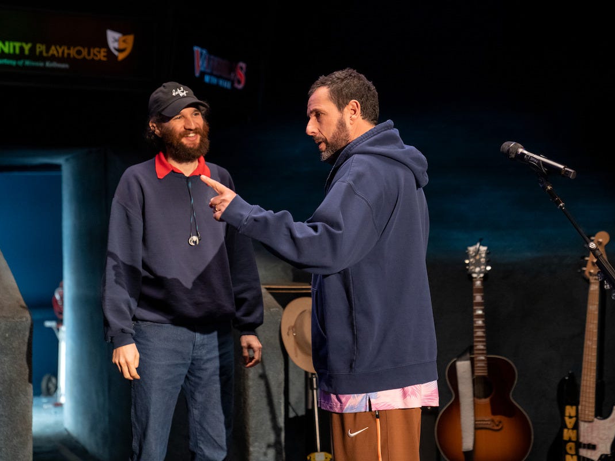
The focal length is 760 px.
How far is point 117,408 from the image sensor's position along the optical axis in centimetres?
567

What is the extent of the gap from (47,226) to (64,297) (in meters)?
3.82

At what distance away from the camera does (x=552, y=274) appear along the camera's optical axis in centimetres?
526

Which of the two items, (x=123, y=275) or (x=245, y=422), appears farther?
(x=245, y=422)

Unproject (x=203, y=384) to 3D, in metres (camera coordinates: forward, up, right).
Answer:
(3.37, -0.68, -0.46)

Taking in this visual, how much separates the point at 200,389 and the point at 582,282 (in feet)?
9.83

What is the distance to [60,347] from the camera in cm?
818

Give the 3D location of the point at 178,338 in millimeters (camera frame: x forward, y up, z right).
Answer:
(3270, -465, -553)

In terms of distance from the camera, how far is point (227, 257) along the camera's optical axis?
345 centimetres

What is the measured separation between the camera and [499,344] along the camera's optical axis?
17.5ft

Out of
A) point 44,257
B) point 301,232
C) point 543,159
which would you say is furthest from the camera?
point 44,257

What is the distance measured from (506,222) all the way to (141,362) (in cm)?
309

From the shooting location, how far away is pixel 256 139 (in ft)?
21.8

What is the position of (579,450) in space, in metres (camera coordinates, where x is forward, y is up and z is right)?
(4.76, -1.37, 1.70)

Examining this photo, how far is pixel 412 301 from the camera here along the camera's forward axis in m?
2.55

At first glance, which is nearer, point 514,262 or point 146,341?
point 146,341

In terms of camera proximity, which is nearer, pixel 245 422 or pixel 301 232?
pixel 301 232

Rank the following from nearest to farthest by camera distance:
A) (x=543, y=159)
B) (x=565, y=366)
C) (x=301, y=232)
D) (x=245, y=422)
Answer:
1. (x=301, y=232)
2. (x=543, y=159)
3. (x=245, y=422)
4. (x=565, y=366)

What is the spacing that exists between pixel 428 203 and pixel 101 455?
128 inches

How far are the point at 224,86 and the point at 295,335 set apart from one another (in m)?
2.85

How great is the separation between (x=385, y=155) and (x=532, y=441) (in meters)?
3.11

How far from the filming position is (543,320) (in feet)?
17.3

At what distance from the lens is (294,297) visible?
512cm
